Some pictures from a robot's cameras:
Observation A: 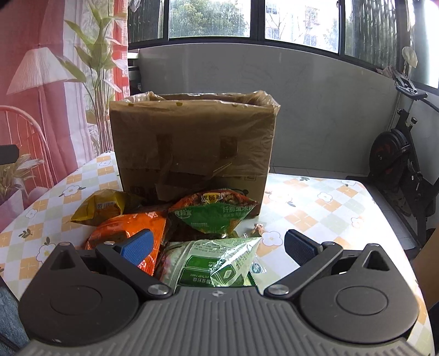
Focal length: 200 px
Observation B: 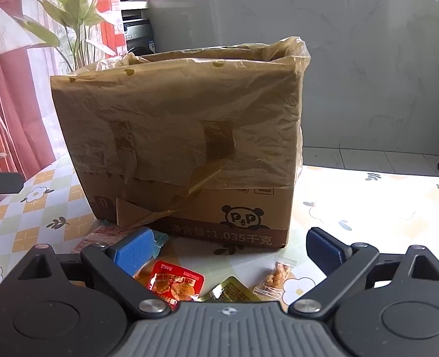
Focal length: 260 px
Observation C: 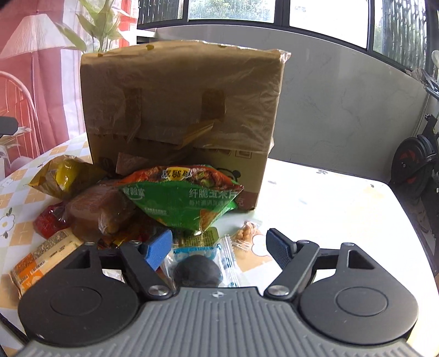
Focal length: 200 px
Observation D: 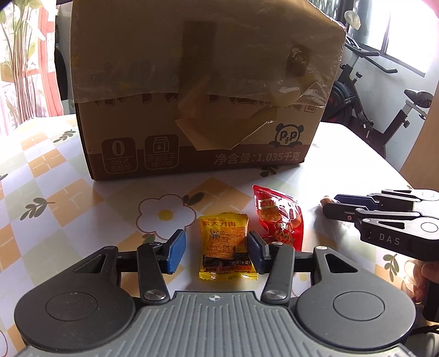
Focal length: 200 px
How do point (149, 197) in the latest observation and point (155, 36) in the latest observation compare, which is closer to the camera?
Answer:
Point (155, 36) in the latest observation
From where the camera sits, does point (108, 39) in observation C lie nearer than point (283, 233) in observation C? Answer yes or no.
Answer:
No
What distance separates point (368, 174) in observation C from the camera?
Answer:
~143.8 cm
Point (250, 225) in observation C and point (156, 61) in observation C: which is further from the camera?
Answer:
Point (250, 225) in observation C
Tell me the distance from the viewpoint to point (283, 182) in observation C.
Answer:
~37.2 cm
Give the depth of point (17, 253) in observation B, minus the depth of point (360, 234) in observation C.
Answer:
6.9 cm
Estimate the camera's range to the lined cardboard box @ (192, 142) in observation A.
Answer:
~33.7 cm
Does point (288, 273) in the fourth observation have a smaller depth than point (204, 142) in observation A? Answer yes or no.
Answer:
Yes
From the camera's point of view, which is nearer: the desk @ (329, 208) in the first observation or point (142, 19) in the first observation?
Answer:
The desk @ (329, 208) in the first observation
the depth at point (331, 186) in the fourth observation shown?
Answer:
~26.3 cm
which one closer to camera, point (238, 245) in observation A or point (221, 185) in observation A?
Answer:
Point (238, 245) in observation A
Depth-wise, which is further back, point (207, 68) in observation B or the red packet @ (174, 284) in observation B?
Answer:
The red packet @ (174, 284) in observation B
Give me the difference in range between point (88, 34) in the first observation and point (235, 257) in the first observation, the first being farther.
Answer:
~26.8 cm
